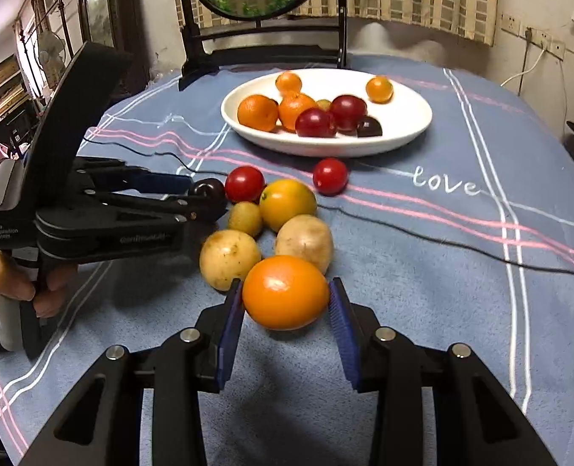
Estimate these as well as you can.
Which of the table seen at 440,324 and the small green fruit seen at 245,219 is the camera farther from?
the small green fruit

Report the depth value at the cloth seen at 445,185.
7.9 in

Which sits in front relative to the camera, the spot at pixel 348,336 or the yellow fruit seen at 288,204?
the spot at pixel 348,336

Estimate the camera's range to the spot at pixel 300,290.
4.1 in

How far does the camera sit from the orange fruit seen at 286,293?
4.0 in

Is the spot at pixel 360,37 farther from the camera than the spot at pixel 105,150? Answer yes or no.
yes

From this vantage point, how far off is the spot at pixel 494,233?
6.2 in

